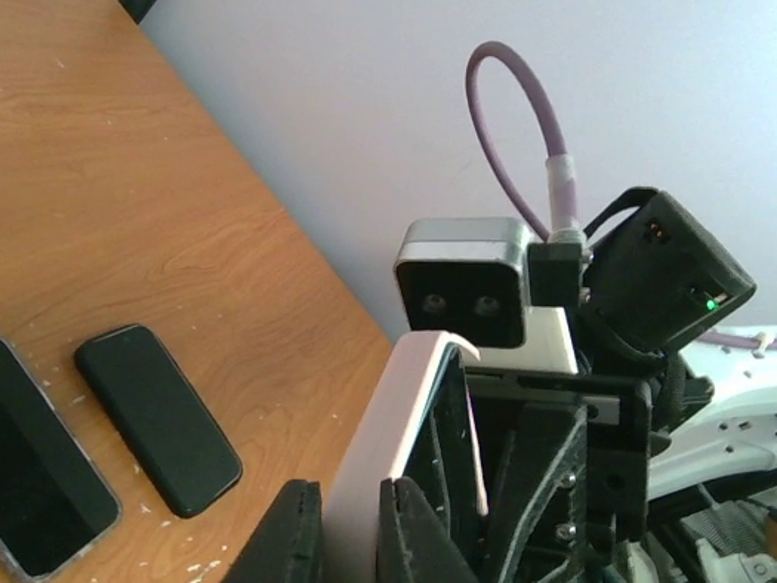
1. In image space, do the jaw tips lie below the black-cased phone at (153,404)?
yes
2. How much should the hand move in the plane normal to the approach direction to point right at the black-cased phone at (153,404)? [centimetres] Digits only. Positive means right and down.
-14.6, 18.2
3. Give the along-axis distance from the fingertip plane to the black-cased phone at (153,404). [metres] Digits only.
0.293
